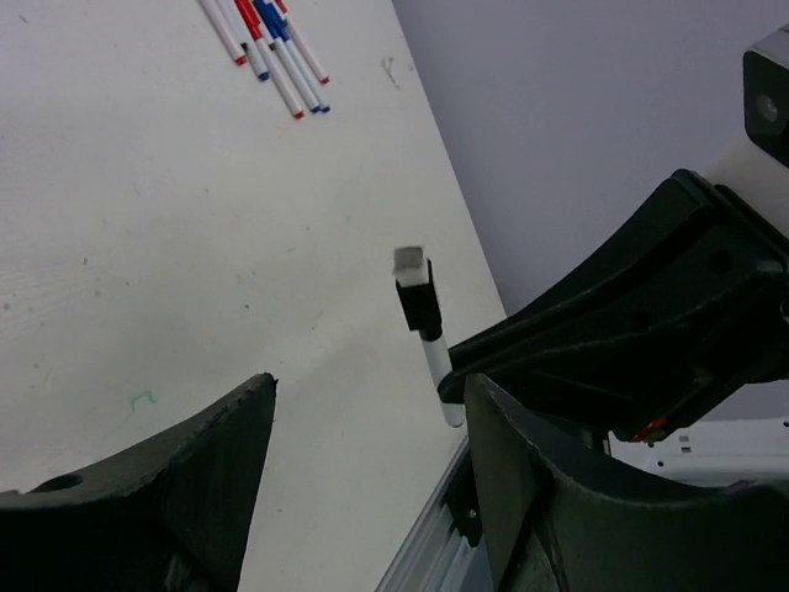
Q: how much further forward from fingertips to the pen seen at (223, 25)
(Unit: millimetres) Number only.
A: 340
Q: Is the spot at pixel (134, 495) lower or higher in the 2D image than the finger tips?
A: lower
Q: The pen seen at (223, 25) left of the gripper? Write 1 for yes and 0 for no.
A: 1
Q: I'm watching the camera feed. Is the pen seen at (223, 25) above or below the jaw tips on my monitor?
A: above
